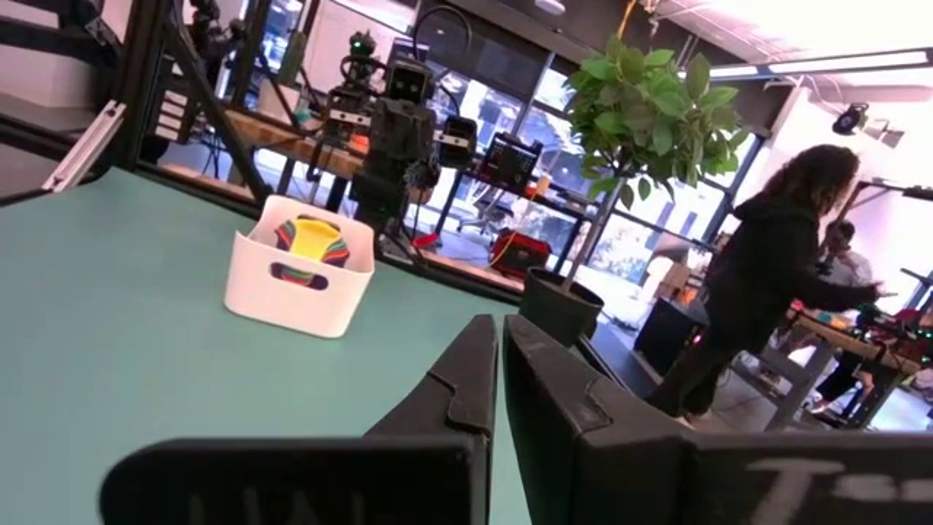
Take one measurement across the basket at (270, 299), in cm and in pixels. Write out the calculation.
Actual span ≈ 12.8 cm
Edges: (234, 248), (366, 284)
Span in pixels = sqrt((366 - 234)^2 + (284 - 248)^2) = 137 px
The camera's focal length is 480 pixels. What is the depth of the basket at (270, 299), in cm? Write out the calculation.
Distance = focal length * actual span / span in pixels = 480 * 12.8 / 137 = 44.8 cm
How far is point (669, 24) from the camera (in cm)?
405.0
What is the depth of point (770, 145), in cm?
430.8
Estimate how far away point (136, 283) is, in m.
0.403
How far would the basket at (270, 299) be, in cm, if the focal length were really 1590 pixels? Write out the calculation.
Distance = focal length * actual span / span in pixels = 1590 * 12.8 / 137 = 148.6 cm
